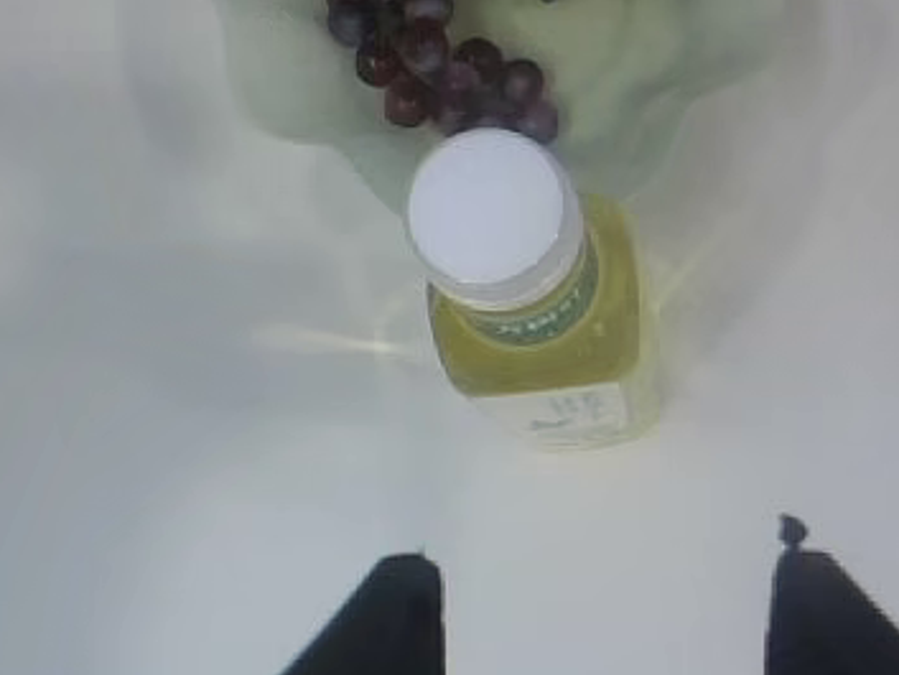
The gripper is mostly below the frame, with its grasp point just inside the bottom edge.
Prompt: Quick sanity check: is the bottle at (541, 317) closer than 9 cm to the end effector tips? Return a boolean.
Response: False

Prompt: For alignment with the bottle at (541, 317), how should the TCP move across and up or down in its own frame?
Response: It's 1.3 cm left and 4.1 cm down.

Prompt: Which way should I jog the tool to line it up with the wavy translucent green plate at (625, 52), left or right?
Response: Right, I think.

